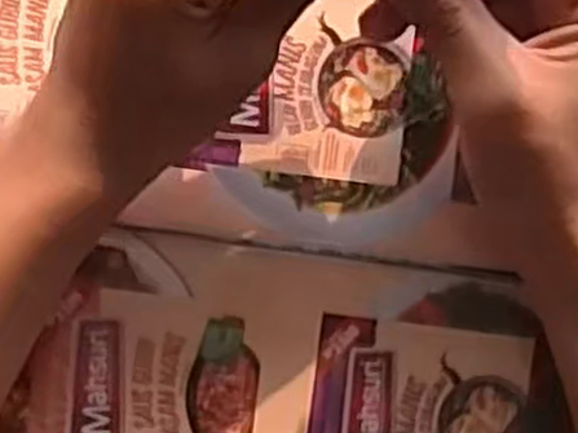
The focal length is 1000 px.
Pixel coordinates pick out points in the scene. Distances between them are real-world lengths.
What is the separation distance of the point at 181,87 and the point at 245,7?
0.106ft

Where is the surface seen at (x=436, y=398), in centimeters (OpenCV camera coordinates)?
(6.2, 7.6, 40.8)

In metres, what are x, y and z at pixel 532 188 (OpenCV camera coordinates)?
(0.084, -0.009, 0.340)

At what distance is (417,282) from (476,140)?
87 millimetres

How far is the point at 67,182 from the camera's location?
0.339 meters

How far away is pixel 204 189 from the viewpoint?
0.405 metres

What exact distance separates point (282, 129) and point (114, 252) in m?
0.084

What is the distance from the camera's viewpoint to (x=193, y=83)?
1.074 ft

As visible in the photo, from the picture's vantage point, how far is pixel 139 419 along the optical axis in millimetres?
406

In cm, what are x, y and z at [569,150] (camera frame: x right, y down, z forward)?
(9.4, -2.2, 33.1)

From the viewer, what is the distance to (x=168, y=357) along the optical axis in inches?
16.00

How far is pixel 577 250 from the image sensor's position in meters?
0.347

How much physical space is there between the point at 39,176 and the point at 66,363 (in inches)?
3.86

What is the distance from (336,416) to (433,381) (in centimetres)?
4.3

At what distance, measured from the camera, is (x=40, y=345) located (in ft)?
1.328

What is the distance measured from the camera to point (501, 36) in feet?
1.069

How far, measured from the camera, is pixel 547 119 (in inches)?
12.77

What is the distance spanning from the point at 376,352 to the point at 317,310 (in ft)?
0.098
